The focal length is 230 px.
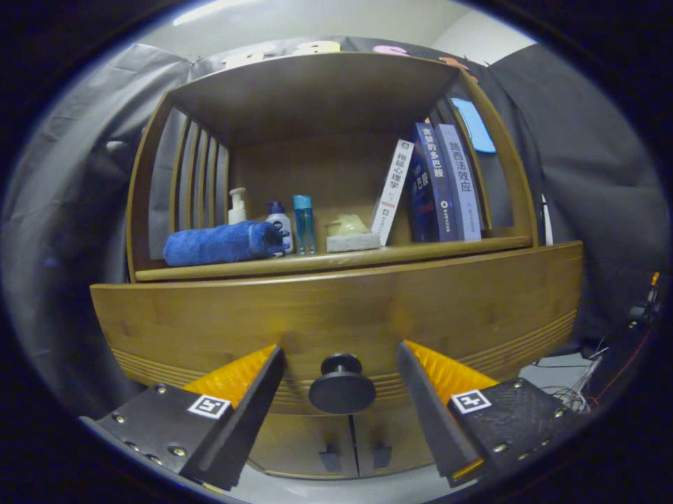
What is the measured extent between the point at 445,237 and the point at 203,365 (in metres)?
0.391

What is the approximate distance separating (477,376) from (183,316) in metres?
0.201

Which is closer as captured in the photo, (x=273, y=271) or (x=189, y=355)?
(x=189, y=355)

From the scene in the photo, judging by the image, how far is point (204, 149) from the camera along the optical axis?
40.6 centimetres

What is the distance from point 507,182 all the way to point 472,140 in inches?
21.88

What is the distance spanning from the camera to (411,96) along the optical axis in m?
0.366

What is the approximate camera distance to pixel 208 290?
0.144 metres

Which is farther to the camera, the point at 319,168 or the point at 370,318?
the point at 319,168

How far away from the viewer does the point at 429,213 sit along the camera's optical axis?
39.6 centimetres

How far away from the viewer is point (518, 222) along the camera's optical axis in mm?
245

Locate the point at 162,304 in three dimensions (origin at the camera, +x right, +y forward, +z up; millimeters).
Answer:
(-144, 144, -48)

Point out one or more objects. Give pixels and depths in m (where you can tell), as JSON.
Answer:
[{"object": "wooden cabinet", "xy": [336, 210], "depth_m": 0.566}, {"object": "rolled blue towel", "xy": [223, 243], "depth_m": 0.274}, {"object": "blue-capped bottle", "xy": [278, 220]}, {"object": "countertop", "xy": [336, 260], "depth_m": 0.219}, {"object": "pump bottle", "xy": [237, 206], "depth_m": 0.486}, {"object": "dish", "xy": [350, 234], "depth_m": 0.290}]

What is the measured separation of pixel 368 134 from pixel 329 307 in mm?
608

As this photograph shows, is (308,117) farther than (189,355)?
Yes

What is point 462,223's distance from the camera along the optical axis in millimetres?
333

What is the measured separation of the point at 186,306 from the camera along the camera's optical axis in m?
0.144

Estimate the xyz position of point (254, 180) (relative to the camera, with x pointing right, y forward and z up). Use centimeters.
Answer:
(-21.9, 56.2, 22.2)

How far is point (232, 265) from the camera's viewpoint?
0.232 meters
